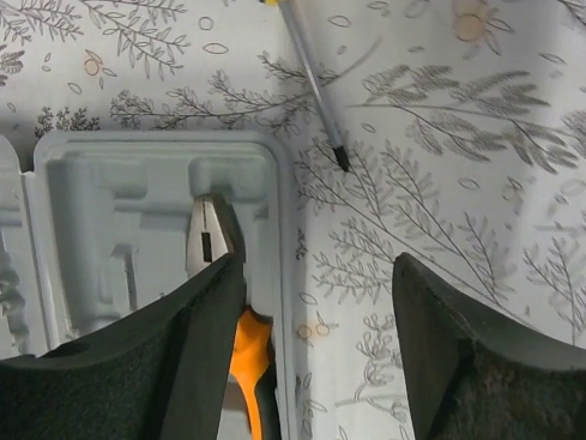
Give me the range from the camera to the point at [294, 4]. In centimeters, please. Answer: The camera is 19.0 centimeters from the point at [294, 4].
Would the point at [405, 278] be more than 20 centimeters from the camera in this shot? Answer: No
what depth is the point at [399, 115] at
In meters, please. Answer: Maybe 0.189 meters.
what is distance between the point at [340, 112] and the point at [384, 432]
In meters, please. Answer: Roughly 0.154 meters.
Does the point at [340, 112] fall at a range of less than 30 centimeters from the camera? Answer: Yes
